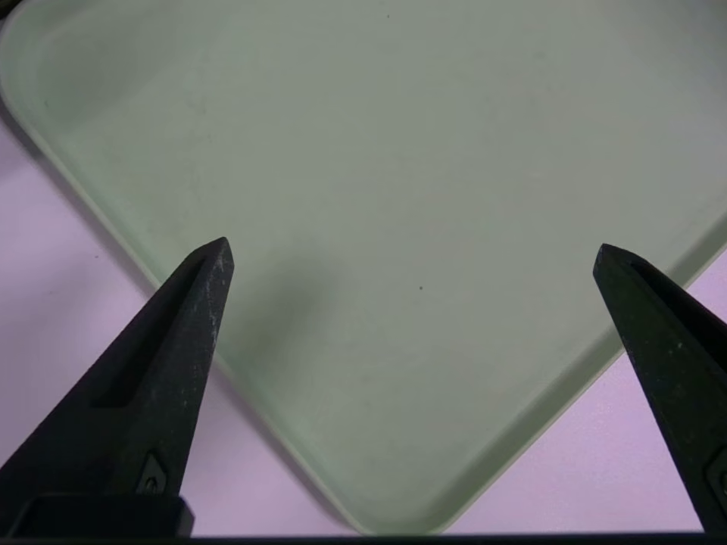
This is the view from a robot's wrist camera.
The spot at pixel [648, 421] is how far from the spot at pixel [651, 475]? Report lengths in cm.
2.8

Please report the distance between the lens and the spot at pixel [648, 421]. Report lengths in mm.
250

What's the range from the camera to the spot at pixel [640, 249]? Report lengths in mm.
254

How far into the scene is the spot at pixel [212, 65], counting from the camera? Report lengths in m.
0.213

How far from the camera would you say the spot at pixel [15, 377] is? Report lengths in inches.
7.5

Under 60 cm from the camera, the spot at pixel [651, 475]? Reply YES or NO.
YES

